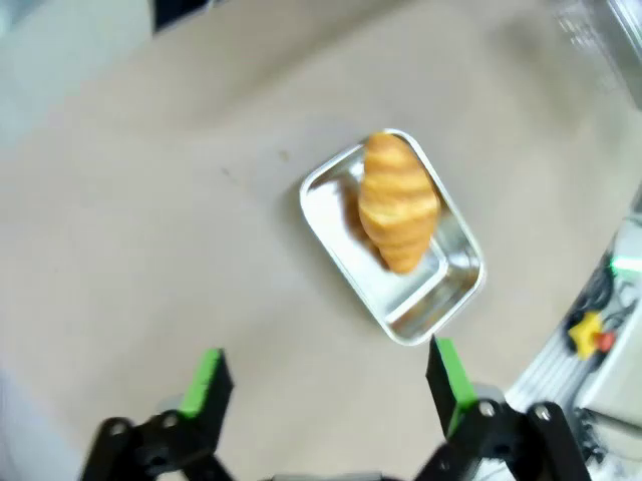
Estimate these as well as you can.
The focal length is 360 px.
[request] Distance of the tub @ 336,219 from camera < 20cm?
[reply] nope
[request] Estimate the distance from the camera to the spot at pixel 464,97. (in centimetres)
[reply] 40.7cm
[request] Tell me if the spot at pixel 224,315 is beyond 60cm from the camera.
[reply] nope
